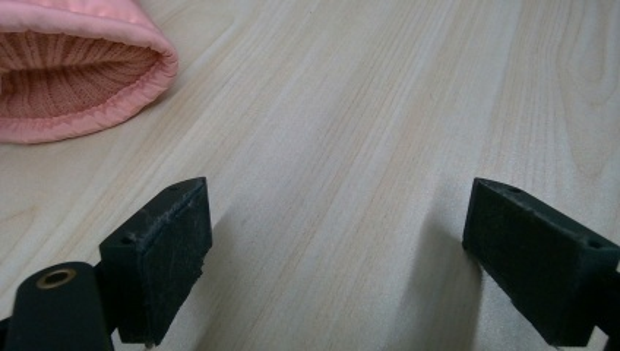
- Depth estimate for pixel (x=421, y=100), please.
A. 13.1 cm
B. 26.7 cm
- A
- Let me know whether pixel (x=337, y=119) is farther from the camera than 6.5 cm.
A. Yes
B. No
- A
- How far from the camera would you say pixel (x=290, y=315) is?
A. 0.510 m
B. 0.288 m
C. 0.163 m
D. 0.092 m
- D
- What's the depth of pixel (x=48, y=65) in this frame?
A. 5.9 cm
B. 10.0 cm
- B
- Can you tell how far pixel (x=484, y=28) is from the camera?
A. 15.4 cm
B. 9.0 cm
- A
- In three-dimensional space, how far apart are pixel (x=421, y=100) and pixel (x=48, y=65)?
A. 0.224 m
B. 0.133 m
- B
